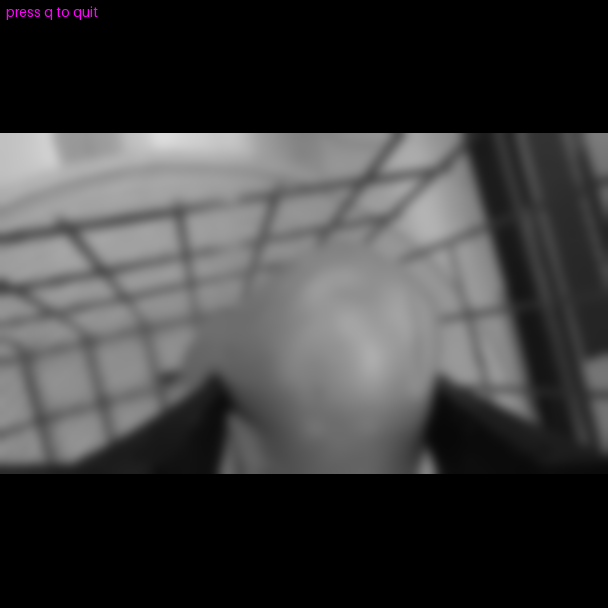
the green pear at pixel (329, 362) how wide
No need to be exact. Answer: My estimate is 6 cm.
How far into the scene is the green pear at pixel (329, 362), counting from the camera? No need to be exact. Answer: Approximately 8 cm.
